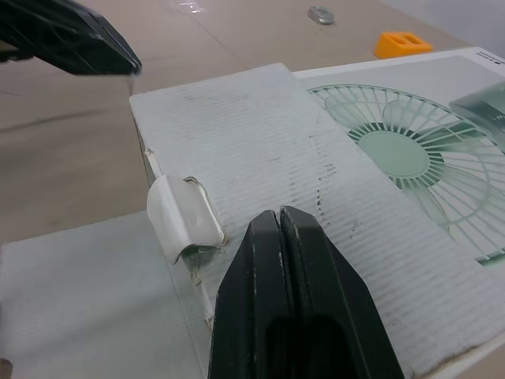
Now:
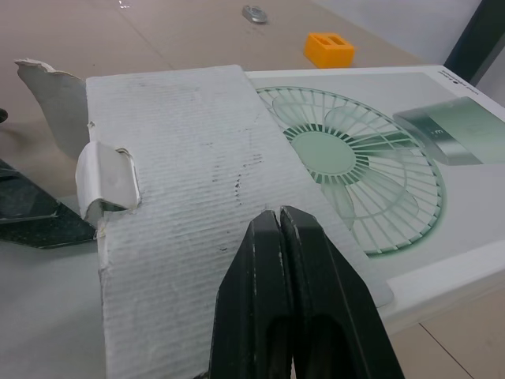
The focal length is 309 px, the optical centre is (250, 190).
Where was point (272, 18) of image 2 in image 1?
[338, 18]
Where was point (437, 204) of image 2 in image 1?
out of view
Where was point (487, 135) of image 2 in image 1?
out of view
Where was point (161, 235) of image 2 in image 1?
hidden
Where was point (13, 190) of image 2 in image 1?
moved
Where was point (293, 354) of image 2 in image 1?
on the gripper
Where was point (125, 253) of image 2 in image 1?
hidden
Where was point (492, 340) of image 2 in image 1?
out of view
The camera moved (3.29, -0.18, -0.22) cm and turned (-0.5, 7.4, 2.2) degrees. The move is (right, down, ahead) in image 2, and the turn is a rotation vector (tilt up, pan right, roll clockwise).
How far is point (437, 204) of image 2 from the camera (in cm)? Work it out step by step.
Match in image 1: out of view, so can't triangulate
Depth by eye: about 13.7 cm
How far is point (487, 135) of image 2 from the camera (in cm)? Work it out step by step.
Match in image 1: out of view, so can't triangulate
Depth by eye: about 18.6 cm
